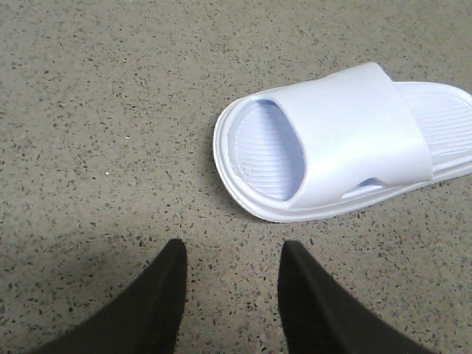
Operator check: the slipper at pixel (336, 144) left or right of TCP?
Right!
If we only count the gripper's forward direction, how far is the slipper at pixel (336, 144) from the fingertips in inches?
About 4.4 inches.
